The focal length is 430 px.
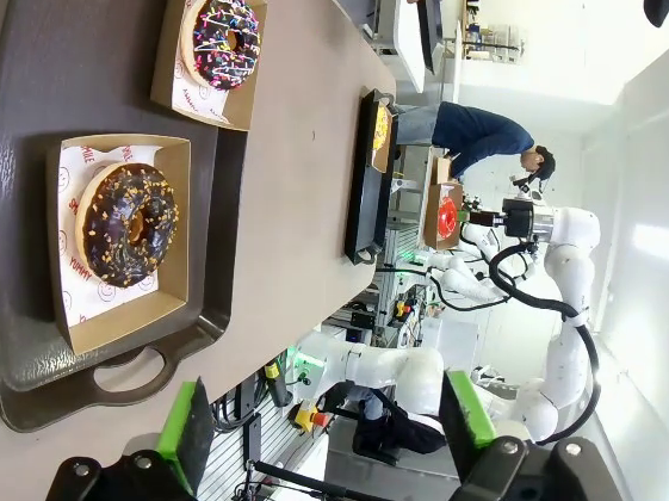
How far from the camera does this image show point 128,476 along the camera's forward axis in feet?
0.284

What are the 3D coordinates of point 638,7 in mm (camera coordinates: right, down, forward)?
(2901, -2307, 2895)

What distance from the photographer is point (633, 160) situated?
315.8 centimetres

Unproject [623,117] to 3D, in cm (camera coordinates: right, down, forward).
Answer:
(281.2, -128.8, 340.4)

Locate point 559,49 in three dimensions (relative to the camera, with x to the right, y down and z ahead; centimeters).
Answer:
(231.7, -206.2, 367.9)

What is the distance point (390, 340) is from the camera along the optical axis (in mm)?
2851

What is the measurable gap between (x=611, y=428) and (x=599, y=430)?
0.247 metres

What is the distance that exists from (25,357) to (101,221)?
114 mm

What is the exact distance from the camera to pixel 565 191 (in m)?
4.435

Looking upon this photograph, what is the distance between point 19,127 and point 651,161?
3.839 metres

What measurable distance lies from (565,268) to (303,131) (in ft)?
2.116

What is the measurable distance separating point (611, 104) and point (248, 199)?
446.6 centimetres

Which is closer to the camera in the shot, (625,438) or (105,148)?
(105,148)

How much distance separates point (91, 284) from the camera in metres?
0.290

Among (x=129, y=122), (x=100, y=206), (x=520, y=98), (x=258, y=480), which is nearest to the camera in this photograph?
(x=100, y=206)

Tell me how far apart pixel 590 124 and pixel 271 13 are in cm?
467.4

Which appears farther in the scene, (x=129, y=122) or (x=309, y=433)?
(x=309, y=433)

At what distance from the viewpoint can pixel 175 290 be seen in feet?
1.179

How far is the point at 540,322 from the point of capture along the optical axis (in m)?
3.946

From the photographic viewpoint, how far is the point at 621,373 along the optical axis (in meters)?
2.770

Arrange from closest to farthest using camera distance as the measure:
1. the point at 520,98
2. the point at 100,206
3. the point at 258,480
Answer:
1. the point at 100,206
2. the point at 258,480
3. the point at 520,98

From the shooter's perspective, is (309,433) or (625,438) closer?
(309,433)

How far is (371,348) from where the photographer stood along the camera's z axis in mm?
1149
